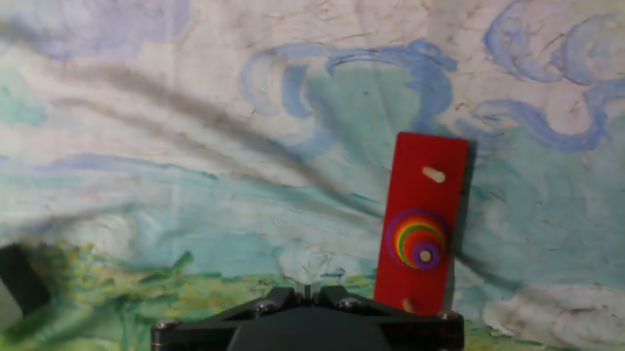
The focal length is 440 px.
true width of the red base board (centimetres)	5.7
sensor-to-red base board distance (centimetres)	36.7
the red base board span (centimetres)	14.0
